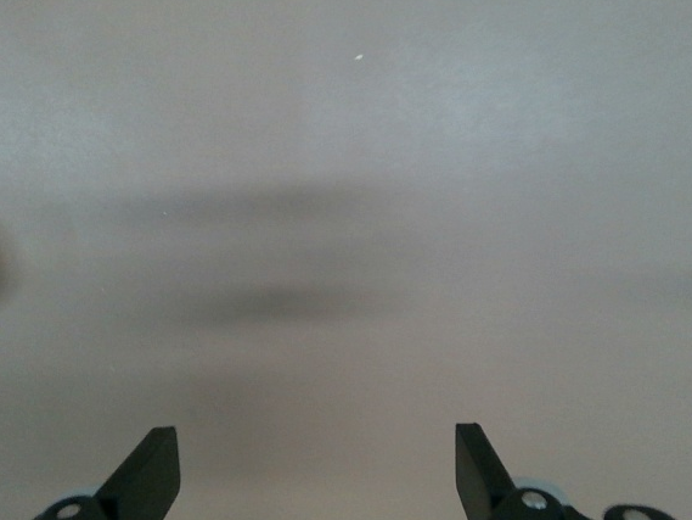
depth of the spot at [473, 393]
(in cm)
46.9

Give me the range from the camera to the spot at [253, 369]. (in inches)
19.0

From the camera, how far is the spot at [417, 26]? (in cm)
39.2

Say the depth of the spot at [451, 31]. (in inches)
15.4

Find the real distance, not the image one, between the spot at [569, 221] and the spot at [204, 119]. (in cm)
34.0

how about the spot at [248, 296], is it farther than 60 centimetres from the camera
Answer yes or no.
No.

